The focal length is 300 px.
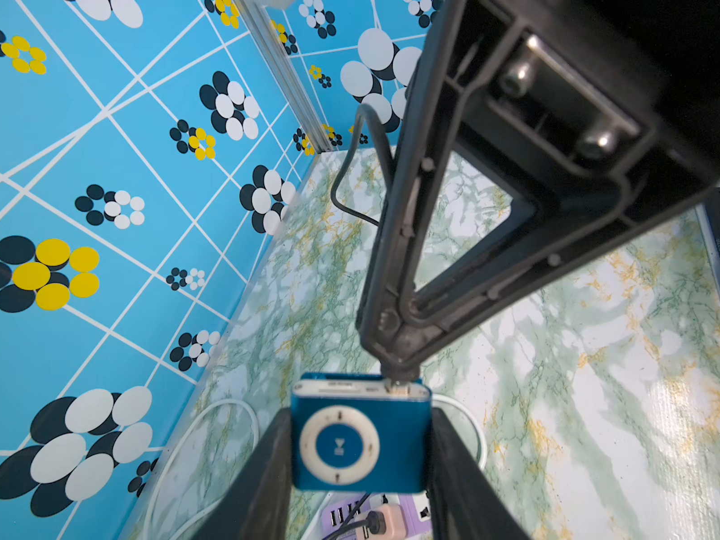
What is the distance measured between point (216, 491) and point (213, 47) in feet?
2.299

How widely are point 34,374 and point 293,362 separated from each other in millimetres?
335

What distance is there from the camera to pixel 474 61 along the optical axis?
0.197 feet

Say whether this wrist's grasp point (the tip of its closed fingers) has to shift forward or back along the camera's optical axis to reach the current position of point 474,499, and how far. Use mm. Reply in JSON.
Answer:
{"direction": "back", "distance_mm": 33}

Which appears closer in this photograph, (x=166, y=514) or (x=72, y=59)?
(x=72, y=59)

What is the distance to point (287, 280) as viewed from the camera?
0.606m

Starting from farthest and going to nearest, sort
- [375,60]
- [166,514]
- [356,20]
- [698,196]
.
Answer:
[375,60] > [356,20] > [166,514] > [698,196]

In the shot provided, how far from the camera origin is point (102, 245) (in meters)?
0.435

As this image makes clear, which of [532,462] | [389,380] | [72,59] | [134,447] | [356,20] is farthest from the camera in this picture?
[356,20]

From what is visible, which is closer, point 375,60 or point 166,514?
point 166,514

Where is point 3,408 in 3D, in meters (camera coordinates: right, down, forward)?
(-0.439, 0.158, 0.372)

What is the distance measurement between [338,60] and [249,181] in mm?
318

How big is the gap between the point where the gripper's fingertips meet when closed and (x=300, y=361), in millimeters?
430

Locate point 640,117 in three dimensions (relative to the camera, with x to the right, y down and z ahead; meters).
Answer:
(0.053, -0.027, 0.057)

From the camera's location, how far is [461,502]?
6.6 cm

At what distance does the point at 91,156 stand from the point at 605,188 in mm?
564

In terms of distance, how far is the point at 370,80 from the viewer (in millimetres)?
661

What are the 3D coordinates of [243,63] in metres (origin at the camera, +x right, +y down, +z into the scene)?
(-0.245, -0.408, 0.608)

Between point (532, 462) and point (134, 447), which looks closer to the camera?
point (532, 462)

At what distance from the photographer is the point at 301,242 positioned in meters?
0.649

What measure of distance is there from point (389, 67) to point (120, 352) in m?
0.704

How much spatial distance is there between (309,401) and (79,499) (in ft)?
1.971

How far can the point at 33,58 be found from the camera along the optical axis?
34.6 cm

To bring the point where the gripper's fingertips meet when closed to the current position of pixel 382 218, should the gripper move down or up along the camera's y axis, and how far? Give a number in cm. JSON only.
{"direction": "up", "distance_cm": 5.9}

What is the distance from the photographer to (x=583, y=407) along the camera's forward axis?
35.6 centimetres

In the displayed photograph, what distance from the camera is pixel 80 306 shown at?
1.388 feet

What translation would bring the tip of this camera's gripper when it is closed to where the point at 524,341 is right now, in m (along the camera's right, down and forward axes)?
(0.219, 0.043, 0.313)
